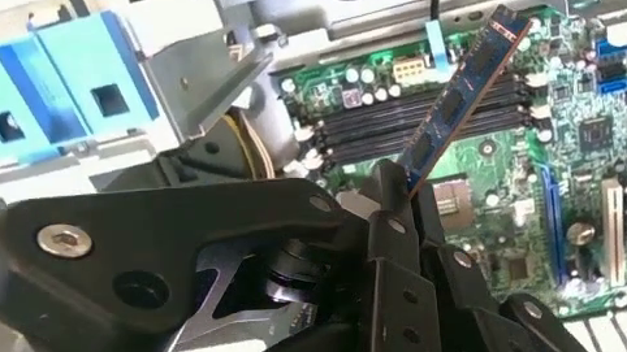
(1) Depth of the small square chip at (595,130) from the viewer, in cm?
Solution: 34.0 cm.
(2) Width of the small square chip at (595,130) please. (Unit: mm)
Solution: 22 mm.
